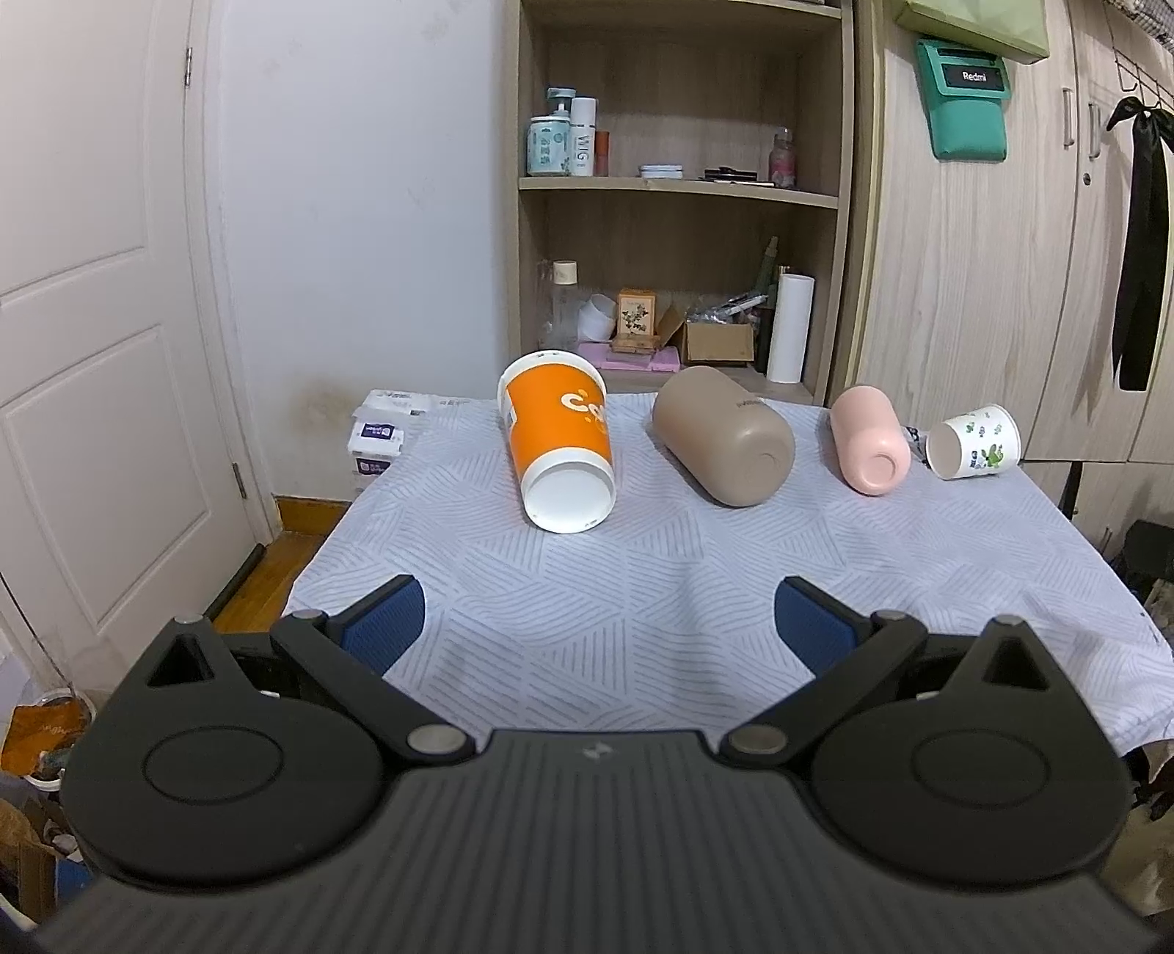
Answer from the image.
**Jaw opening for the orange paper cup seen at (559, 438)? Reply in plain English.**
From the image, the width of the orange paper cup seen at (559, 438) is estimated at 6.8cm.

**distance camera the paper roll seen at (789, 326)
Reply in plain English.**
The paper roll seen at (789, 326) has a depth from the camera of 82.1cm.

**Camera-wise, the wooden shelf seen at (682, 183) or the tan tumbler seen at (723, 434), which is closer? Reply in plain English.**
In the comparison between the wooden shelf seen at (682, 183) and the tan tumbler seen at (723, 434), the closer to the camera is the tan tumbler.

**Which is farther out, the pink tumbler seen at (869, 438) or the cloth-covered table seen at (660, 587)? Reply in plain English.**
Of the pink tumbler seen at (869, 438) and the cloth-covered table seen at (660, 587), the one sitting further away is the pink tumbler.

